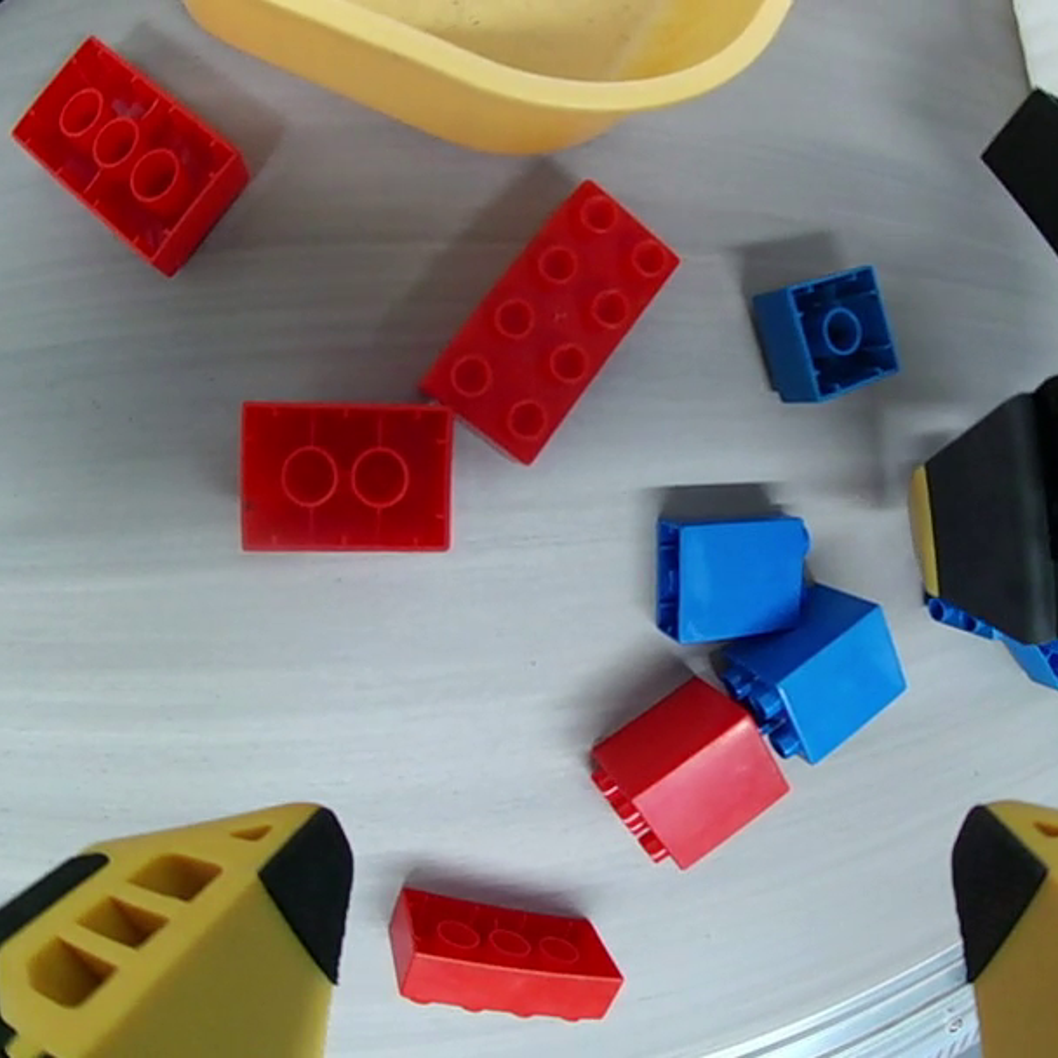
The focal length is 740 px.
(1) Does a 0.52 inches opening suffice to grasp one of the legos across its width?
Solution: No
(2) Depth check: which is nearer the camera, the legos or the yellow tray? Reply in plain English.
Solution: The legos and the yellow tray differ in depth, and the closer of them is the yellow tray.
(3) depth of the table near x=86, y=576
Reply in plain English.
Solution: By my estimate, the table is 5.7 inches from the camera.
